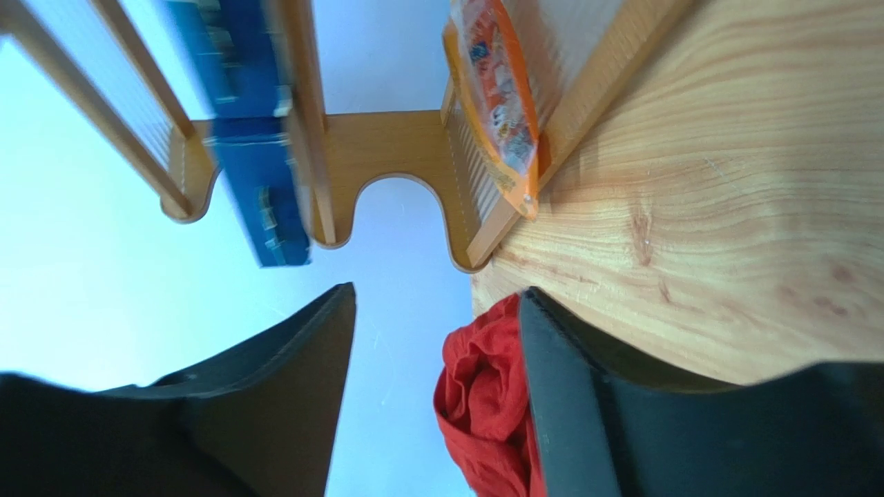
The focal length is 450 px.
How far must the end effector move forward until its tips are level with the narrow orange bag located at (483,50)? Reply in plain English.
The forward distance from the fingertips along the gripper's axis to the narrow orange bag is 19.9 centimetres.
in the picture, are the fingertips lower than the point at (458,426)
No.
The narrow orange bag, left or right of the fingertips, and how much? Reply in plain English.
The left/right gap between the gripper fingers and the narrow orange bag measures 3.1 centimetres to the right.
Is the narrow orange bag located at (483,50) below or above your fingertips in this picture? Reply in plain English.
In the picture, the narrow orange bag located at (483,50) is above the fingertips.
